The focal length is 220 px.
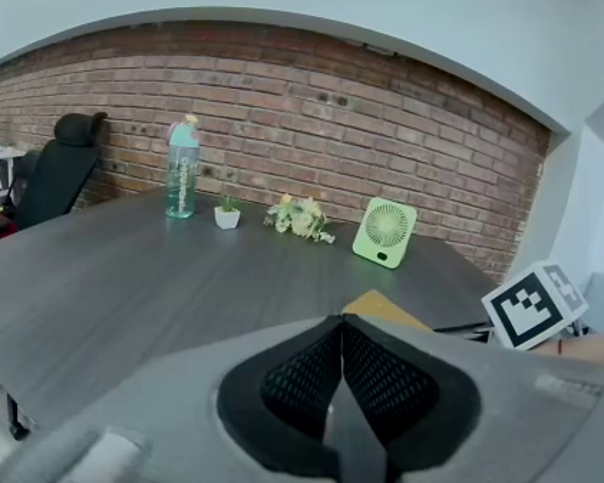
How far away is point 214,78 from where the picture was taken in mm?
706

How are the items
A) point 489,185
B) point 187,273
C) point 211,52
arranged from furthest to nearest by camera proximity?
point 489,185, point 211,52, point 187,273

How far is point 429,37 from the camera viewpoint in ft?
1.452

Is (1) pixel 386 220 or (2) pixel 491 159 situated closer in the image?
(1) pixel 386 220

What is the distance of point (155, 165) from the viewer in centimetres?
86.1

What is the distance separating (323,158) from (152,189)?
67.5 centimetres

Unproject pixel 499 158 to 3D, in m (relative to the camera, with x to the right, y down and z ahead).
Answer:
(0.884, -0.358, 0.674)

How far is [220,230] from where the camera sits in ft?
1.922

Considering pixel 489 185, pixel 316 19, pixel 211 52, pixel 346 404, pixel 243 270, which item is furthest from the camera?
pixel 489 185

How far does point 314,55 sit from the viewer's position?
0.635 m

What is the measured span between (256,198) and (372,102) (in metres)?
0.593

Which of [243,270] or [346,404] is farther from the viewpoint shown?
[243,270]

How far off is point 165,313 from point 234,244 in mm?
256

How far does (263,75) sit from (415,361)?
93.1 centimetres

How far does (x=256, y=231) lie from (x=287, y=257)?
15.4cm

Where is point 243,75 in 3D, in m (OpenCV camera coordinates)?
(-0.254, -0.623, 0.692)

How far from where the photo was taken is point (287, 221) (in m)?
0.640

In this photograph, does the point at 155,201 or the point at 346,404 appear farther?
the point at 155,201

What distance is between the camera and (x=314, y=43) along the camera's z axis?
616mm

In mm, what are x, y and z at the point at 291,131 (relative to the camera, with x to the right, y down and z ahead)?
(-49, -412, 755)

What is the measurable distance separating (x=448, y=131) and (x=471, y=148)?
13.9 cm

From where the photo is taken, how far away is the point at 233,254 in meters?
0.482

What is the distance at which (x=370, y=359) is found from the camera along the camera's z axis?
0.086m
